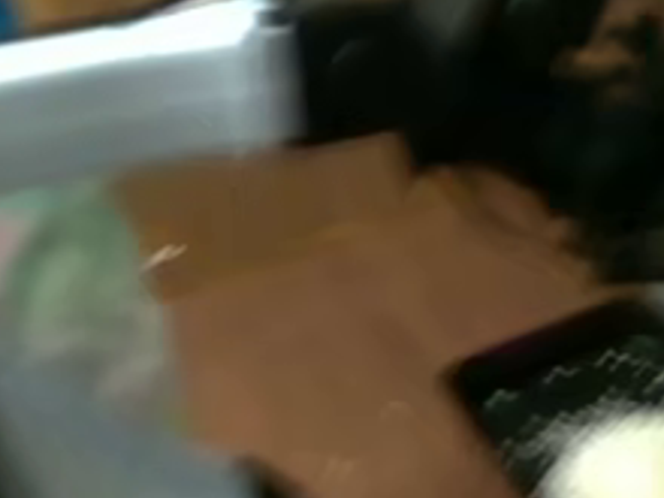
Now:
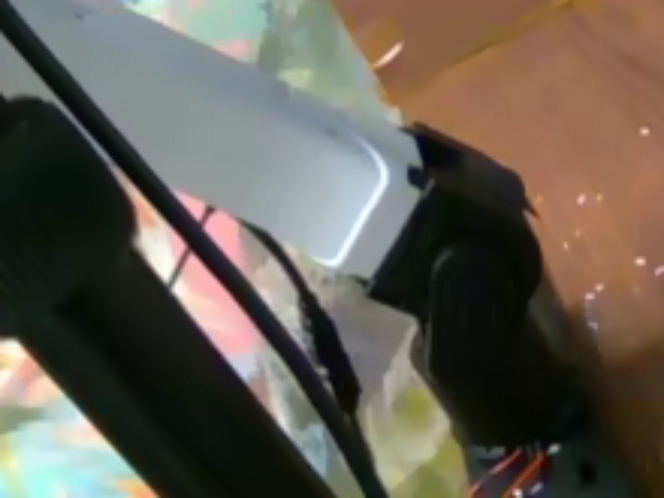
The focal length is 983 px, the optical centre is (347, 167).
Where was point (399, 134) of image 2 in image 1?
[232, 475]
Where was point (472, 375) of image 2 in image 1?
out of view
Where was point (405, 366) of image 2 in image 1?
out of view
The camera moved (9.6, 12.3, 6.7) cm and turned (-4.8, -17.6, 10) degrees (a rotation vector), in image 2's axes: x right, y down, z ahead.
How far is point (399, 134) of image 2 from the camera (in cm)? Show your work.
In image 1: (232, 475)
Lens distortion: small
Without the rotation = (232, 475) rotated by (4.8, 17.6, -10) degrees = (583, 380)
Parallax in y = 380 - 134 = 246 px
Pixels from centre = 380 - 167 = 213 px
Depth = (focal length * move down - pixels from centre * move ahead) / parallax = (983 * 12.3 - 213 * 6.7) / 246 = (12090.9 - 1427.1) / 246 = 10663.8 / 246 = 43.3 cm
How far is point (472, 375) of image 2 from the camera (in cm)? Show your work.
In image 1: out of view, so can't triangulate
Estimated depth ~ 43.5 cm
